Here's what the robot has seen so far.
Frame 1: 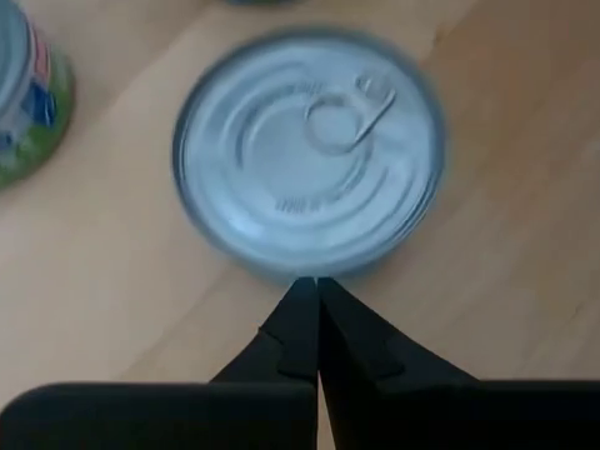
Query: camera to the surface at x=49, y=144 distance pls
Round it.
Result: 17 cm.
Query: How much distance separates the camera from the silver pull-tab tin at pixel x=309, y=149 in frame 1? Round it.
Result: 13 cm.
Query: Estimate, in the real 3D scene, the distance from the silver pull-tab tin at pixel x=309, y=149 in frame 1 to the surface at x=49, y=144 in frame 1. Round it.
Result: 12 cm.
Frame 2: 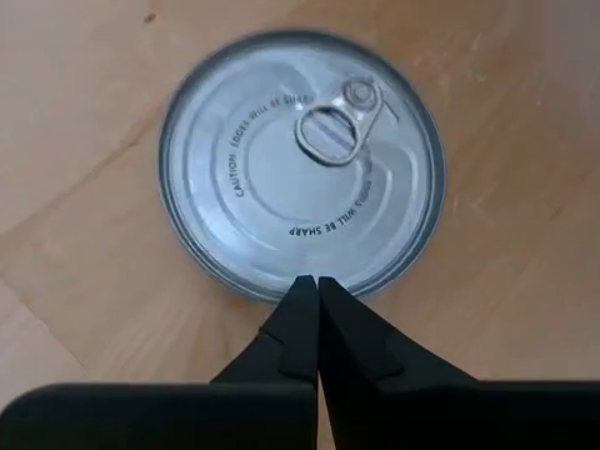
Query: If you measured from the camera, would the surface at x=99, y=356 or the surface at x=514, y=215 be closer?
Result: The surface at x=99, y=356.
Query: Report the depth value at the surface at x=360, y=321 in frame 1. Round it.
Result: 8 cm.
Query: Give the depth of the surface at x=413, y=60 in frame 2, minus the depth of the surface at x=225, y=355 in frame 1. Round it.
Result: 3 cm.
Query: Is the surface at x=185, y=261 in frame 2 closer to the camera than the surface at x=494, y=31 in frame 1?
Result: Yes.
